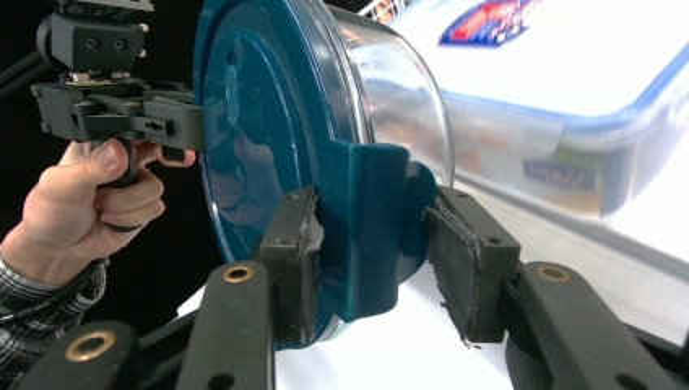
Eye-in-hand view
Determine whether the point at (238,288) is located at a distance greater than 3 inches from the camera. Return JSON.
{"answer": false}

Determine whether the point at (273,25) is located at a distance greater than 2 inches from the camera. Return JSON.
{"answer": true}

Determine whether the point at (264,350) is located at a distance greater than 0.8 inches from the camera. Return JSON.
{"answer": true}

